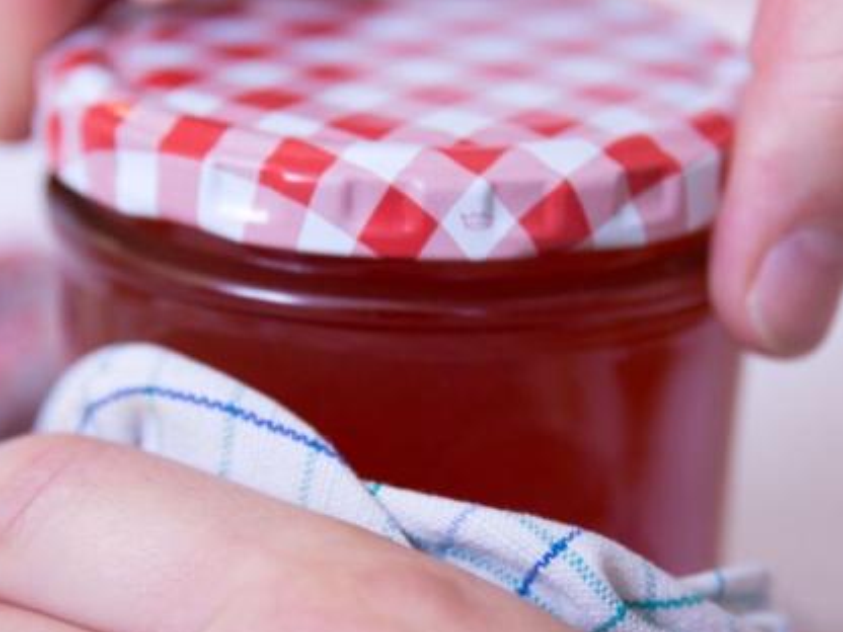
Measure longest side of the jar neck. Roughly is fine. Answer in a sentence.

A ruler laid along the jar neck would read about 8 cm.

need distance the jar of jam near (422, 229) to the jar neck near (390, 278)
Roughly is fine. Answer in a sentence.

The straight-line distance between the jar of jam near (422, 229) and the jar neck near (390, 278) is 1 cm.

